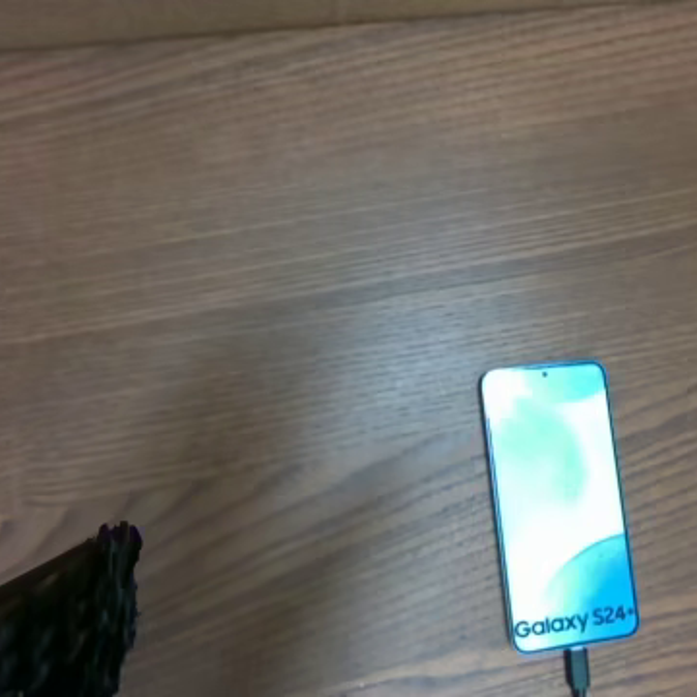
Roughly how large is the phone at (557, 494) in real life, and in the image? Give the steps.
Actual span ≈ 15.6 cm
Edges: (541, 367), (576, 645)
Apparent span = √((576 − 541)² + (645 − 367)²) = 280 px
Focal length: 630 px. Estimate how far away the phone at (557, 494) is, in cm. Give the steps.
Depth = focal length × actual span / apparent span = 630 × 15.6 / 280 = 35.1 cm
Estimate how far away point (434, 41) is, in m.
0.393
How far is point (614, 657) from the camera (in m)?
0.359
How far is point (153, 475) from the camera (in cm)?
33.3
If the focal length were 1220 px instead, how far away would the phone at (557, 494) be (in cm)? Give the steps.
Depth = focal length × actual span / apparent span = 1220 × 15.6 / 280 = 68.0 cm
